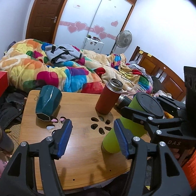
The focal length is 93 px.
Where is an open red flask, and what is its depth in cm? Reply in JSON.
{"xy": [108, 98], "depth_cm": 29.3}
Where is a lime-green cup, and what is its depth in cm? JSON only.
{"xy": [133, 127], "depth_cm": 14.4}
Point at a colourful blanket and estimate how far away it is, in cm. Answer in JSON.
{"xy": [57, 71], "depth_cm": 50.5}
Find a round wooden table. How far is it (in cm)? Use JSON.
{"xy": [81, 163], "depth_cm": 18.6}
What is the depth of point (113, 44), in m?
2.13
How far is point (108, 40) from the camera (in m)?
2.02
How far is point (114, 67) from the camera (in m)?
1.03
